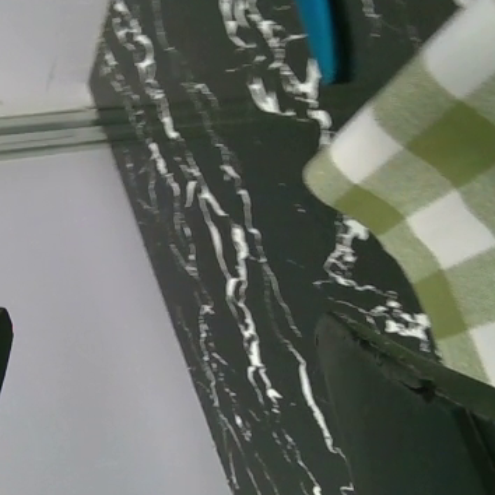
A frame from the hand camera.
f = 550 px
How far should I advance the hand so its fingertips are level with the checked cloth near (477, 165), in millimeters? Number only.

52

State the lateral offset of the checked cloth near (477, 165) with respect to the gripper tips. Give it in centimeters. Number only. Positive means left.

-10.0

